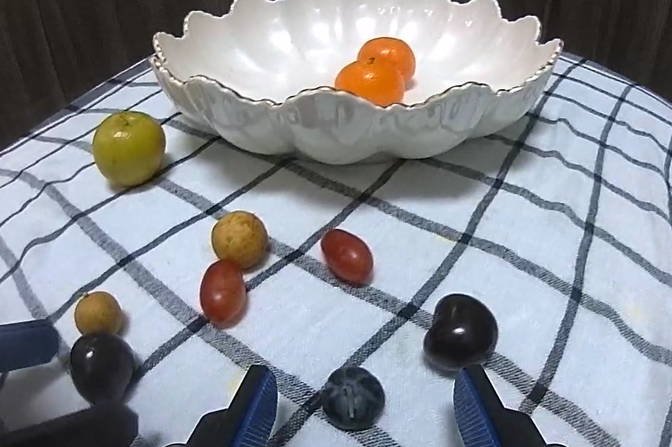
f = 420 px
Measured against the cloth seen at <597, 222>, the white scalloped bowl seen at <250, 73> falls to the left in the image.
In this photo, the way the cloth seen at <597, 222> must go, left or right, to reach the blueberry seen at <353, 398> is left.
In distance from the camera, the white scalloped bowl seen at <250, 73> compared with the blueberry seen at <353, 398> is farther.
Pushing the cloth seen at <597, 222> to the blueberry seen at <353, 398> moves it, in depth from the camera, closer
